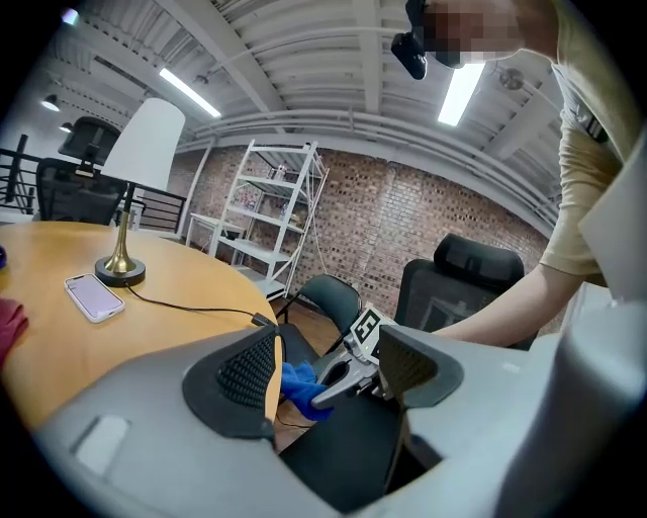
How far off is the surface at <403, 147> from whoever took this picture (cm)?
About 179.0 cm.
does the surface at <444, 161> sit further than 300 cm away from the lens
no
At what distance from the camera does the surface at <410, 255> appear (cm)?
Looks like 178.5 cm.
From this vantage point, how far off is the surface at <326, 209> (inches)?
I'd estimate 79.9 in.
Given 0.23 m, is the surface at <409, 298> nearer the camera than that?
no
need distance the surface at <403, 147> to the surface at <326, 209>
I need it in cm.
Approximately 147.7 cm.
